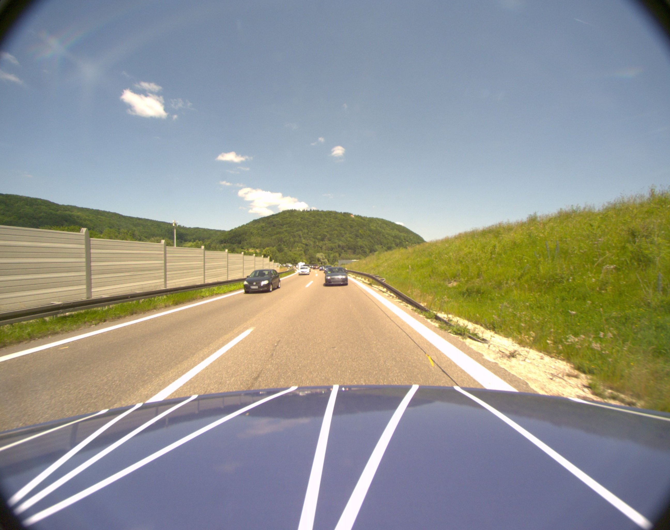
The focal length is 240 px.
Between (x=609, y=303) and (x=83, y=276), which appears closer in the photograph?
(x=609, y=303)

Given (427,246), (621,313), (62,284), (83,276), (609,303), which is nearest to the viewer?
(621,313)

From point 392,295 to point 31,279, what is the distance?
12711mm

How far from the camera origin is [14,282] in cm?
695

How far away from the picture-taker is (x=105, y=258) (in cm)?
964

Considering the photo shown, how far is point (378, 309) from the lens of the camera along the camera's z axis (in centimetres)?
842

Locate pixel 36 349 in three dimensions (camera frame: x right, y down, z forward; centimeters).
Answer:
(-677, 185, 531)

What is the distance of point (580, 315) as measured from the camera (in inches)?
211

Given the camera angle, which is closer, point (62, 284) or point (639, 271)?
point (639, 271)

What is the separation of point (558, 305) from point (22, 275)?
15.3 metres

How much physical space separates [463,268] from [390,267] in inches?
588

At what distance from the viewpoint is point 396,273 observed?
20.6 meters

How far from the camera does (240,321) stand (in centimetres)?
746

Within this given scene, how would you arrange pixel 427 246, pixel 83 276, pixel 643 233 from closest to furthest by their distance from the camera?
pixel 643 233, pixel 83 276, pixel 427 246

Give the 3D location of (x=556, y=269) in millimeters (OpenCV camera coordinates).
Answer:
(7379, 50, 7870)

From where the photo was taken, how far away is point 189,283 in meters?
15.2

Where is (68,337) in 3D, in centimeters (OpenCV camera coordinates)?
(-698, 182, 614)

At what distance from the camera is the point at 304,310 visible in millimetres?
8857

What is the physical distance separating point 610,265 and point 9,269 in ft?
55.1

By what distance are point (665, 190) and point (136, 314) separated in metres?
22.5

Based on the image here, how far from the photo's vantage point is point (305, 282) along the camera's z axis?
77.0ft

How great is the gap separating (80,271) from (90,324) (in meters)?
3.28

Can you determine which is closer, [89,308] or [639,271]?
[639,271]
